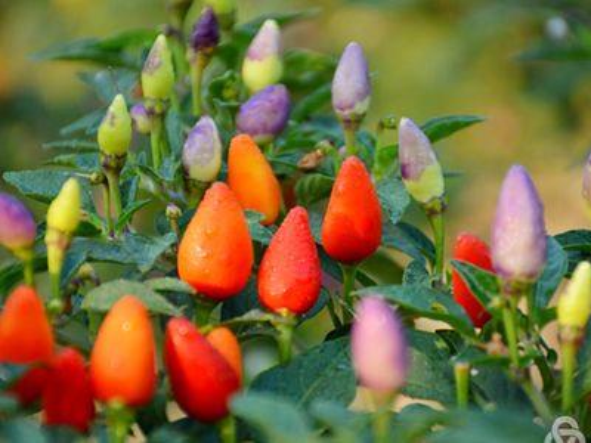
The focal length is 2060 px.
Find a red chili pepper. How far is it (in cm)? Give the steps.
Pixel: (216, 245)
Edges: (214, 299), (220, 183)
Span in pixels = √((220 − 214)² + (299 − 183)²) = 116 px
True span ≈ 2.6 cm
Distance = focal length × true span / span in pixels = 2060 × 2.6 / 116 = 46.2 cm
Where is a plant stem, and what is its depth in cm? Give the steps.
Pixel: (438, 244)
Edges: (438, 211), (438, 285)
Span in pixels = 285 − 211 = 74 px
True span ≈ 1.8 cm
Distance = focal length × true span / span in pixels = 2060 × 1.8 / 74 = 50.1 cm
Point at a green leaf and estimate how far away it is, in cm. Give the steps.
Pixel: (424, 304)
Edges: (362, 288), (470, 321)
Span in pixels = √((470 − 362)² + (321 − 288)²) = 113 px
True span ≈ 2.4 cm
Distance = focal length × true span / span in pixels = 2060 × 2.4 / 113 = 43.8 cm
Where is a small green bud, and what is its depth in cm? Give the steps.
Pixel: (576, 297)
Edges: (569, 327), (587, 262)
Span in pixels = √((587 − 569)² + (327 − 262)²) = 67 px
True span ≈ 1.4 cm
Distance = focal length × true span / span in pixels = 2060 × 1.4 / 67 = 43.0 cm
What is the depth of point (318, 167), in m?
0.549
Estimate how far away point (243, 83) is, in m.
0.595
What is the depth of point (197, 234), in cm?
46.1
